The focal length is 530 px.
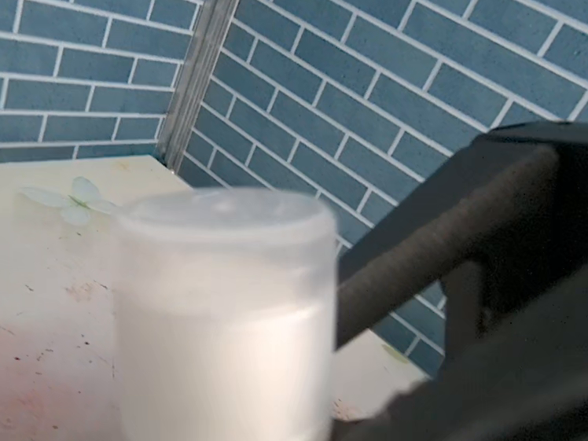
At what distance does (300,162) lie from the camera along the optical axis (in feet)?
2.515

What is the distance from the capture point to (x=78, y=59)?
640 millimetres

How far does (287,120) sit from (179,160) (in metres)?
0.197

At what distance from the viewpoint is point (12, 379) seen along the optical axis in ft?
1.184

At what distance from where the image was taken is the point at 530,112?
0.626 metres

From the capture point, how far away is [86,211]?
585mm

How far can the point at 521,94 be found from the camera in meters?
0.629

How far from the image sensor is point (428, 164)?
68.5cm

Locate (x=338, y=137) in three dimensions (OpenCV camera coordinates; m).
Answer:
(0.054, -0.098, 0.736)

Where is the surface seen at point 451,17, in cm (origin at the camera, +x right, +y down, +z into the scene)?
(17.5, -21.1, 65.6)

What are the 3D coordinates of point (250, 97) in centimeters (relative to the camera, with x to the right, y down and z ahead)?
(-7.1, -16.1, 79.4)

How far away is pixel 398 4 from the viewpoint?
68.1cm

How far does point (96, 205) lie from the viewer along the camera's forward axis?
0.609 metres

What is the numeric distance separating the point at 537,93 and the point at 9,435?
0.598 meters

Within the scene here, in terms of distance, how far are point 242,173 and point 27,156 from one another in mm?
305

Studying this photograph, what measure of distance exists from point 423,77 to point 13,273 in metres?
0.505
